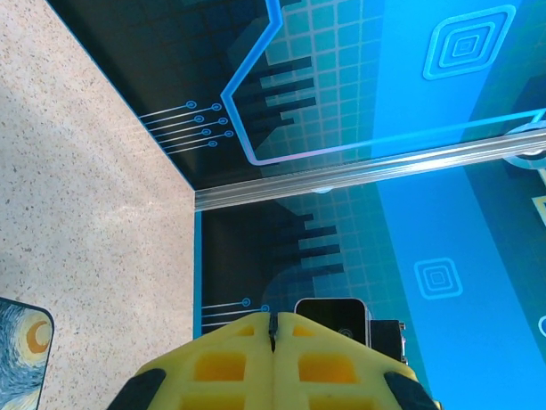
**Question:** Between the point at (362, 267) and the point at (139, 120), which is at greater depth?
**Answer:** the point at (362, 267)

**Question:** Could you estimate how far the point at (435, 39) is from the camera? Roughly is fine. Don't use digits.
**Answer:** fifty-three centimetres

**Question:** What distance separates the point at (435, 39) from the point at (126, 322)? Roughly is fine. Don't use digits.
**Answer:** sixty centimetres

**Question:** how far away is the point at (139, 120) from the point at (362, 267)
Roughly is fine. Don't use digits.
**Answer:** fifty-one centimetres

**Question:** Is the point at (181, 324) or is the point at (126, 322) the farther one from the camera?
**Answer:** the point at (181, 324)

**Question:** Can you tell how far the point at (222, 95) is from the camera? Roughly is fine. Don't use digits.
**Answer:** fifty-nine centimetres

**Question:** What is the distance between the point at (181, 324) and the point at (377, 44), measured point to point? Roughly is fine. Don't use digits.
**Answer:** fifty-six centimetres

